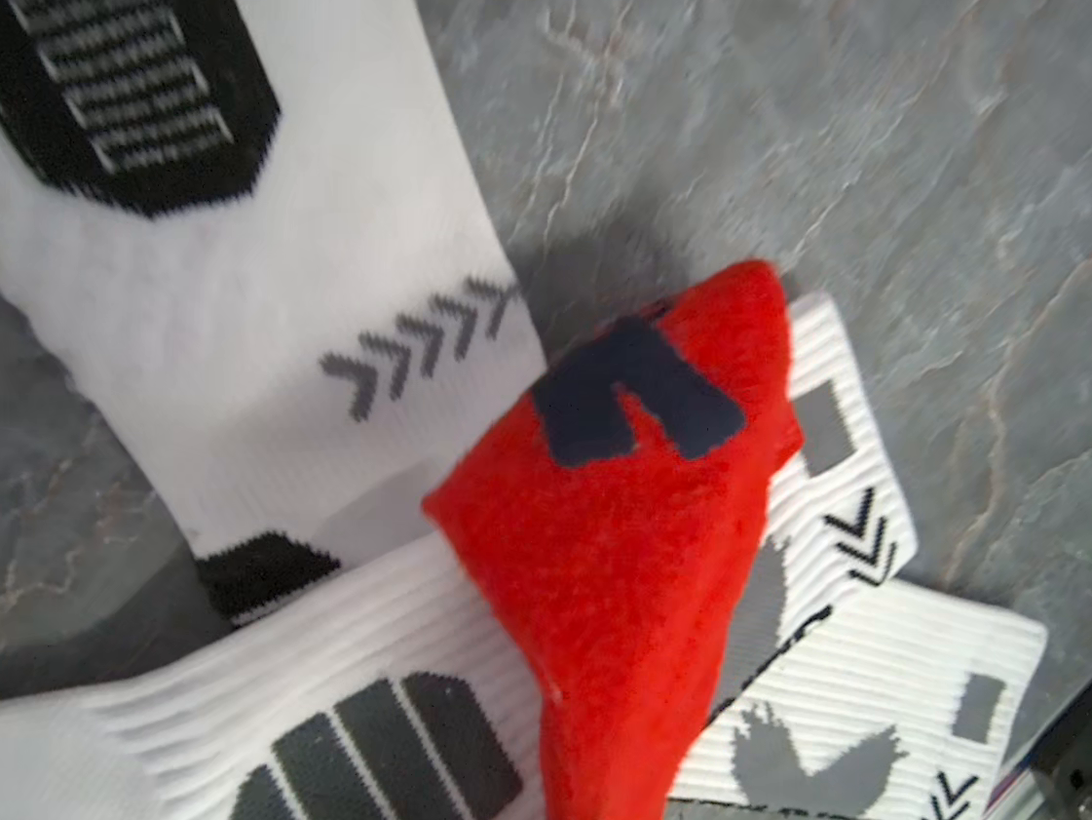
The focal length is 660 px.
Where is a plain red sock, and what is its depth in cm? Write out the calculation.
Location: (602, 509)
Opposite edges: (437, 489), (740, 593)
Size in pixels = sqrt((740 - 437)^2 + (593 - 489)^2) = 320 px
Actual size ≈ 5.7 cm
Distance from the camera = focal length * actual size / size in pixels = 660 * 5.7 / 320 = 11.8 cm
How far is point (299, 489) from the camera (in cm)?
14.0
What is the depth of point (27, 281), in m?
0.111
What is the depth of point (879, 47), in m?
0.166
